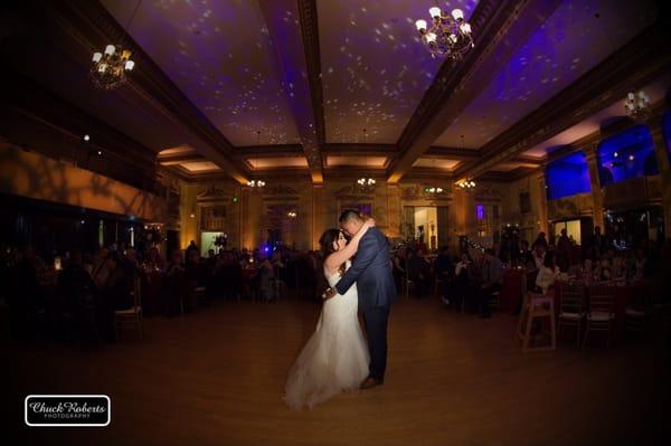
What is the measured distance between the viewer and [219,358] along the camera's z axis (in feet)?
11.9

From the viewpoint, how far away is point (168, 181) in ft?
42.3

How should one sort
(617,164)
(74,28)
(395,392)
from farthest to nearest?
(617,164), (74,28), (395,392)

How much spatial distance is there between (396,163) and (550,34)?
6.57 meters

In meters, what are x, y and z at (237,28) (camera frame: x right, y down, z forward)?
(-1.47, -2.93, 5.02)

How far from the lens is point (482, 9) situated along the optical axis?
4707 mm

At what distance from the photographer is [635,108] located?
214 inches

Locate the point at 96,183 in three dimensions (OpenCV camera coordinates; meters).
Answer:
(-5.84, -0.96, 8.16)

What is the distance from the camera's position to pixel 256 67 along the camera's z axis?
6.14 meters

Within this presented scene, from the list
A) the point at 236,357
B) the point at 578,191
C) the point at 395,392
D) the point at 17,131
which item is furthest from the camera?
the point at 578,191

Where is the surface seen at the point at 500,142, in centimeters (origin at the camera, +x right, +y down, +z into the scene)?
(511, -250, 1034)

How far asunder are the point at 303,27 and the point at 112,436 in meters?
4.70

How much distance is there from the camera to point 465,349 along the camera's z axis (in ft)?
12.7

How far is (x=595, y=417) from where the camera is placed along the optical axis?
224 centimetres

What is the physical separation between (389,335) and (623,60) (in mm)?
6499

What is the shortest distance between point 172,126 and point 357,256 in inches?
261

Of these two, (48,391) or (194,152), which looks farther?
(194,152)

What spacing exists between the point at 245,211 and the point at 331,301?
1178 cm

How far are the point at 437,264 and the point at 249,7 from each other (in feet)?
21.1

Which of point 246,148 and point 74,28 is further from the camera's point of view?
point 246,148

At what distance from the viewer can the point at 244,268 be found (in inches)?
334

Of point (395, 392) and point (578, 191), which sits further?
point (578, 191)

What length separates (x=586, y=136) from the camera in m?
10.0
